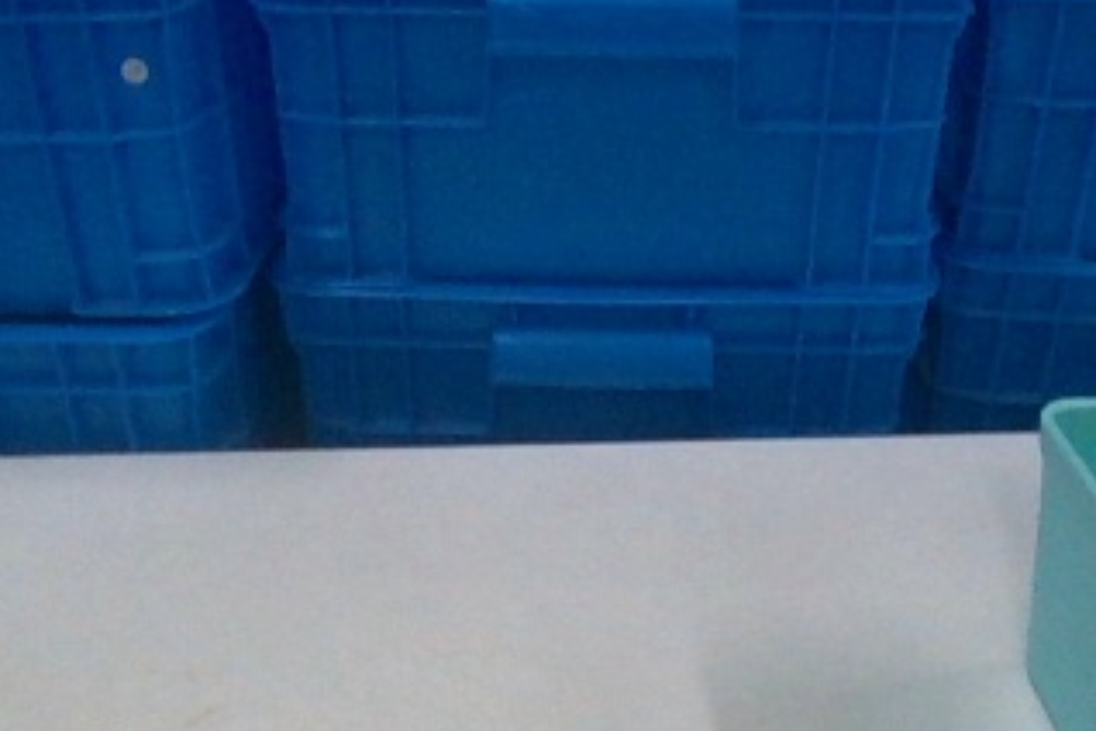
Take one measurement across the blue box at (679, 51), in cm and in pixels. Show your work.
Actual span ≈ 29.0 cm
Edges: (274, 51), (949, 51)
Span in pixels = 949 − 274 = 675 px
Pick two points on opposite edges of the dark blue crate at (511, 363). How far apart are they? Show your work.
Actual span ≈ 29.3 cm
Edges: (300, 361), (903, 368)
Span in pixels = √((903 − 300)² + (368 − 361)²) = 603 px
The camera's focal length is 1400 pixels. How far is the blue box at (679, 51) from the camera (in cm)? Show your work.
Distance = focal length × actual span ÷ span in pixels = 1400 × 29.0 ÷ 675 = 60.1 cm
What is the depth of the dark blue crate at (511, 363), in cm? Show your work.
Distance = focal length × actual span ÷ span in pixels = 1400 × 29.3 ÷ 603 = 68.0 cm
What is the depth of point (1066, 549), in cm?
43.9
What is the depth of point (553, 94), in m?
0.604
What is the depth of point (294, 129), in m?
0.614
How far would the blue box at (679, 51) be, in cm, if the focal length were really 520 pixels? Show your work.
Distance = focal length × actual span ÷ span in pixels = 520 × 29.0 ÷ 675 = 22.3 cm
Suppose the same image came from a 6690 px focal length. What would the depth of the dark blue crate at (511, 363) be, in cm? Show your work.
Distance = focal length × actual span ÷ span in pixels = 6690 × 29.3 ÷ 603 = 325.1 cm
